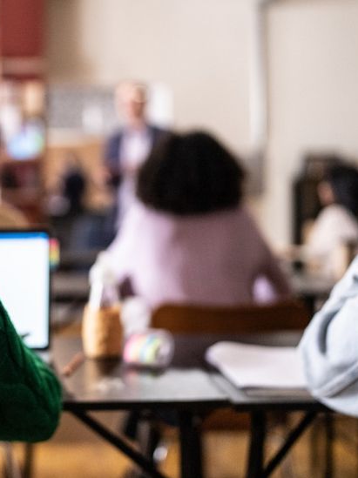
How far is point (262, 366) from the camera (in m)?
1.68
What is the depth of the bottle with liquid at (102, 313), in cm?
181.4
